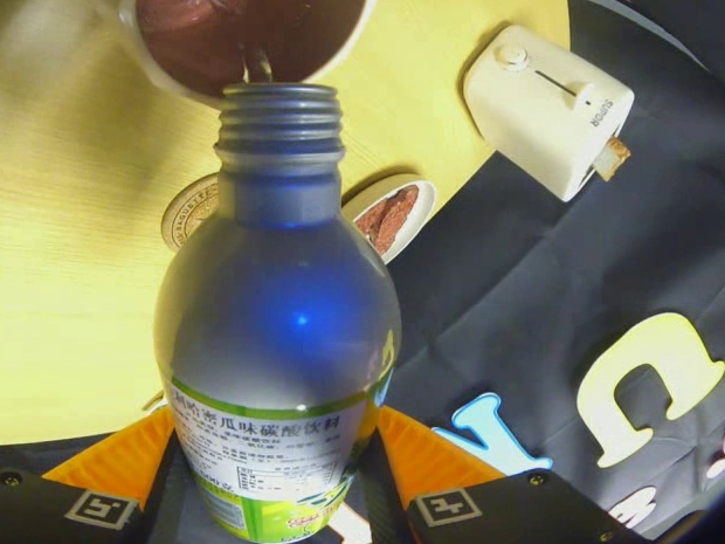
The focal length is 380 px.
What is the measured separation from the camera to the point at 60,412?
0.357m

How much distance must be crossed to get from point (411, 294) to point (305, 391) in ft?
2.185

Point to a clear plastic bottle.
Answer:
[277, 309]

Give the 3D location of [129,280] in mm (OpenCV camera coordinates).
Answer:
(-196, 10, 281)

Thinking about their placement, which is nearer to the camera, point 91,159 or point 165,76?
point 165,76

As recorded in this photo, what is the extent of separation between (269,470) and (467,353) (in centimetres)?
65.2

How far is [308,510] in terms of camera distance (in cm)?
11.4

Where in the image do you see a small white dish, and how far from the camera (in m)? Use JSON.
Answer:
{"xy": [392, 218], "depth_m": 0.503}

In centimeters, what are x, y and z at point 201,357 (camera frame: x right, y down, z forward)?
(-3.3, 2.1, 7.4)

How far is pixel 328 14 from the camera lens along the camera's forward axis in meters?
0.120

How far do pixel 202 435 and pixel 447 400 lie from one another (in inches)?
27.07

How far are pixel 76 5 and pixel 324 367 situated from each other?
0.221 m

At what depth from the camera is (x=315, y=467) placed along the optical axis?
3.78 inches

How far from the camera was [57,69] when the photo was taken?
126 millimetres

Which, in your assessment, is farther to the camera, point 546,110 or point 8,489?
point 546,110

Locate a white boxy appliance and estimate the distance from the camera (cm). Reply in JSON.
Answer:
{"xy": [546, 110], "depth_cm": 32.9}

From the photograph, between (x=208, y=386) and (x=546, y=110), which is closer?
(x=208, y=386)

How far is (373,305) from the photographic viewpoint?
87 mm

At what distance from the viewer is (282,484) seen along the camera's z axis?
0.315ft

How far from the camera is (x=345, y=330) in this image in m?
0.080
